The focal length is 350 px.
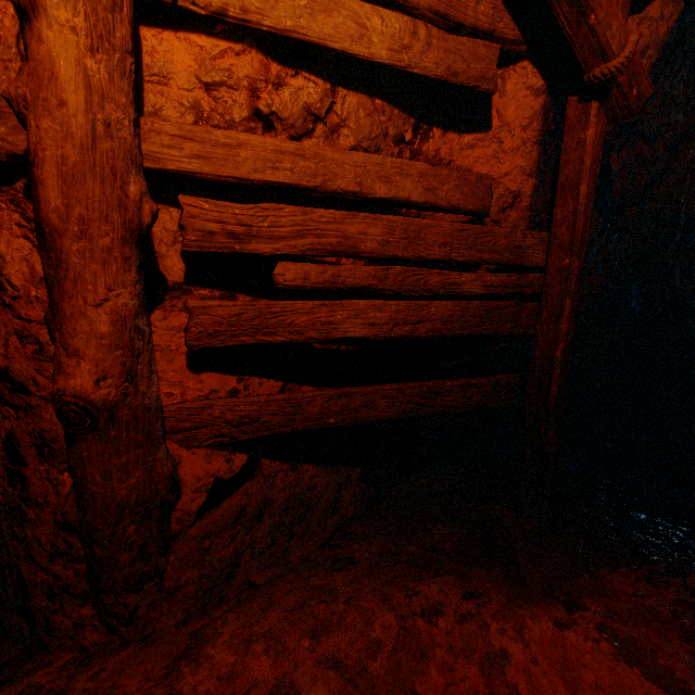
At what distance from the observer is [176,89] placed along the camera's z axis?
5.50 ft

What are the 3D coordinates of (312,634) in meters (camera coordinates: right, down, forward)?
(-0.17, 1.35, 1.63)

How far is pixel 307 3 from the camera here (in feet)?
5.50

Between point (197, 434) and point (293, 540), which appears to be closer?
point (197, 434)

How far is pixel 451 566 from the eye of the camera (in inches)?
82.4

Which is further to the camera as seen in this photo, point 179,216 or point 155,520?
point 179,216

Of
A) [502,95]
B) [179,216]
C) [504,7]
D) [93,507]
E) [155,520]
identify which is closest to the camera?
[93,507]

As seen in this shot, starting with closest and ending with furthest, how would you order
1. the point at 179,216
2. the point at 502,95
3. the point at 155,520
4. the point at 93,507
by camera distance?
the point at 93,507 → the point at 155,520 → the point at 179,216 → the point at 502,95

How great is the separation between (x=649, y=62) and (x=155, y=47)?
3258mm

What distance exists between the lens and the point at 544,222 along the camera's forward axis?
281 cm

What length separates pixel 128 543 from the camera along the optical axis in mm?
1500

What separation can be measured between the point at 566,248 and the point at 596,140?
2.09 ft

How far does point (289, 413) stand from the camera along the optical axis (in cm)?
199

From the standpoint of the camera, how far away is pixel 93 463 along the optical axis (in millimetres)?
1382

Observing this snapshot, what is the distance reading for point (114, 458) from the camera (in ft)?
4.66

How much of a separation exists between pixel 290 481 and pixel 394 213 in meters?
1.96

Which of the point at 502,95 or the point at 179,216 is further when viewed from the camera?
the point at 502,95

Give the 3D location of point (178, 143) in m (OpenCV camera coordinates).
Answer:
(-0.77, -0.93, 1.59)

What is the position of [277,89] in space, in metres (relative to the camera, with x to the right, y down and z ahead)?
(-0.37, -1.38, 1.86)

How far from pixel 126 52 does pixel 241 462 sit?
192 centimetres

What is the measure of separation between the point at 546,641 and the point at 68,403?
2252 millimetres

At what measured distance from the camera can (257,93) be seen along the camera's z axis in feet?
6.01

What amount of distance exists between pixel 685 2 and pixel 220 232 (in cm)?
352
